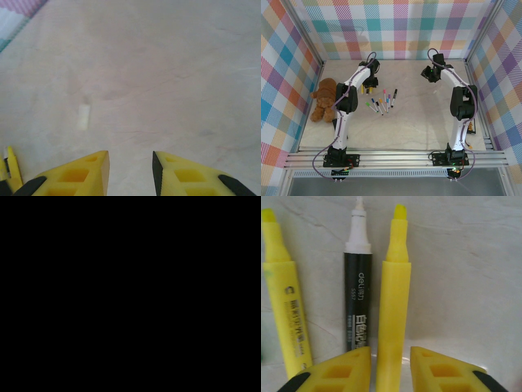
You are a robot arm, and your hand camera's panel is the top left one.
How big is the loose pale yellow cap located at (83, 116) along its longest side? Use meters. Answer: roughly 0.040 metres
